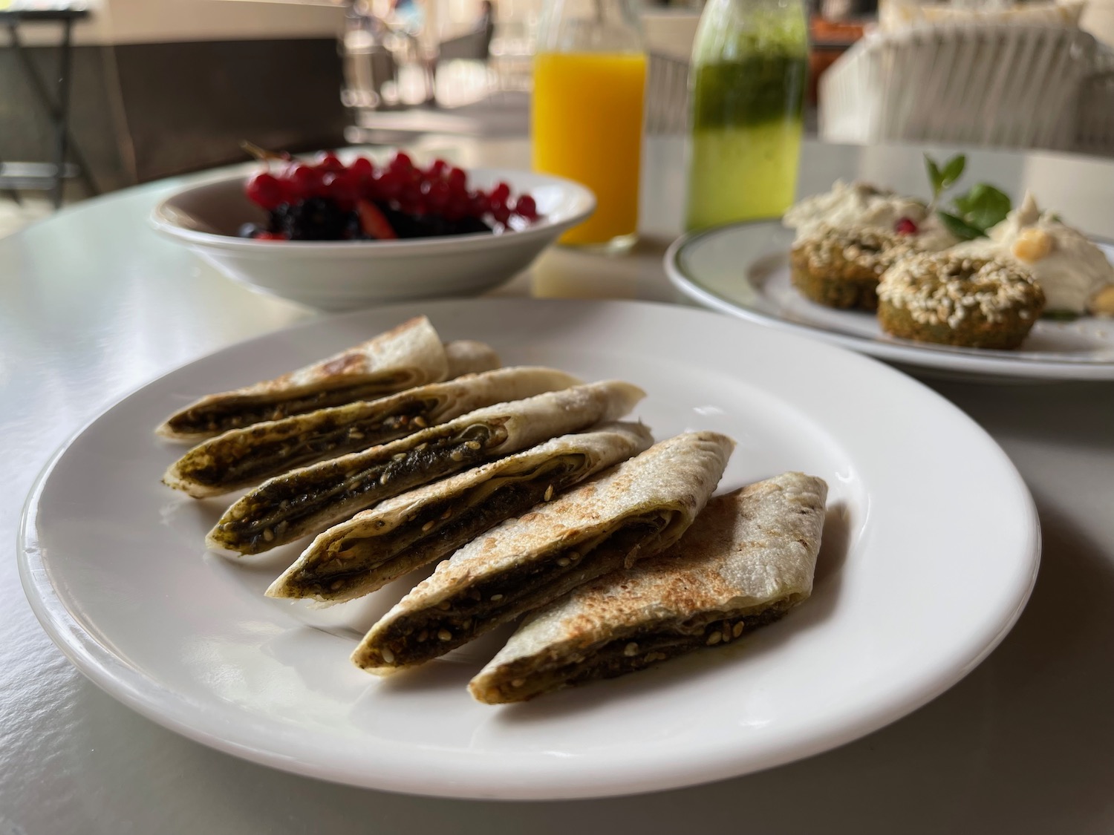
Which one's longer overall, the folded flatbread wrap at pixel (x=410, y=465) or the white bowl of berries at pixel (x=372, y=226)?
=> The white bowl of berries
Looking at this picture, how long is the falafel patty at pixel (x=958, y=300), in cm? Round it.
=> 6 cm
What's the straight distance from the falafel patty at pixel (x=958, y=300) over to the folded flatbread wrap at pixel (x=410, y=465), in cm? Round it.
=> 22 cm
